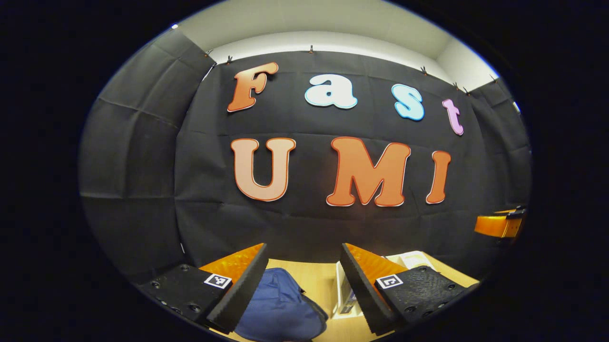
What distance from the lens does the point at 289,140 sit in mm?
629

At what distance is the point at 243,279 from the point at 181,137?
2.683 feet

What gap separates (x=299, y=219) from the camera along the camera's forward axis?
2.165 feet

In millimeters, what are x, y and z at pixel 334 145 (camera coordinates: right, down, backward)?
(129, -132, -615)

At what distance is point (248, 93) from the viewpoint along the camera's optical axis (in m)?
0.624

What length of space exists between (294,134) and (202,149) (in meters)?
0.449

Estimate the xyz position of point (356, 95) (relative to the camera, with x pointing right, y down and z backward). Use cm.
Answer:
(24.8, -41.5, -59.9)

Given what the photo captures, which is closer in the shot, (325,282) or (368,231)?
(325,282)

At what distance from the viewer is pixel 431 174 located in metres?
0.580

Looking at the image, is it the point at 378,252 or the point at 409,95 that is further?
the point at 378,252

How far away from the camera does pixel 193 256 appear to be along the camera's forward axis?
1.908 feet

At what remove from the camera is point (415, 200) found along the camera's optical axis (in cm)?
59.5

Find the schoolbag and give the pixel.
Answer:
(280, 306)

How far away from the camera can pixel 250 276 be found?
77 mm

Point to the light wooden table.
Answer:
(316, 277)

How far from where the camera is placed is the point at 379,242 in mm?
665

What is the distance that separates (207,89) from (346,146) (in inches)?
32.77

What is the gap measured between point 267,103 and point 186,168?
1.729 ft
